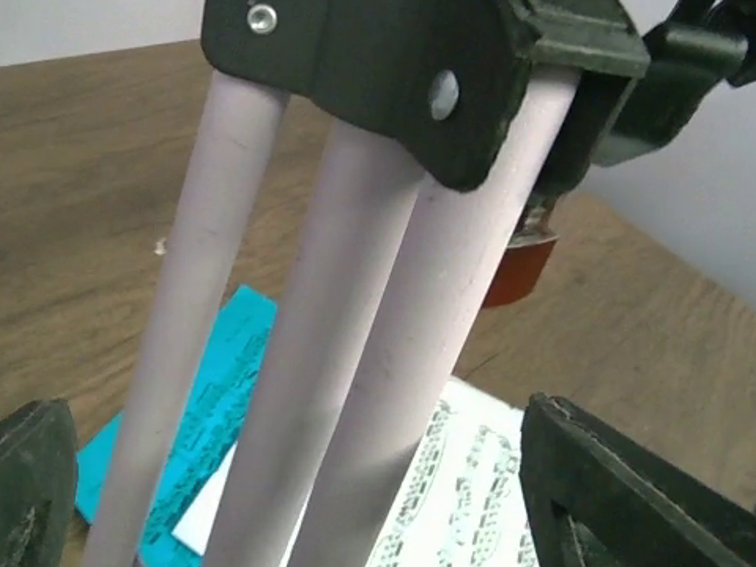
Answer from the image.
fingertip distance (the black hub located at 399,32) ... 6.3 cm
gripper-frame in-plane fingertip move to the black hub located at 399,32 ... 1.5 cm to the right; 5.7 cm up
